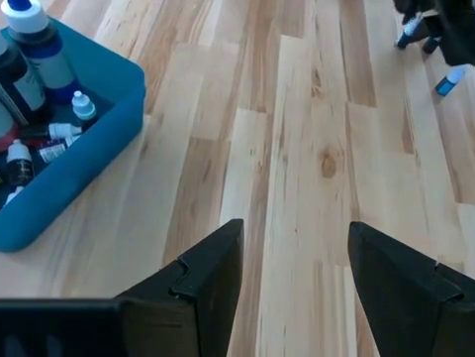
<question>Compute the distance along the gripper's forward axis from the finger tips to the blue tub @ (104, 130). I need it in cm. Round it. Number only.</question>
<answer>17</answer>
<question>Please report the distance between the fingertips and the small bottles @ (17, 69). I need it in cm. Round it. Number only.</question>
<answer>29</answer>
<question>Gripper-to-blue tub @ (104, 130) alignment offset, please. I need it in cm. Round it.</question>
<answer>left 15; up 0</answer>
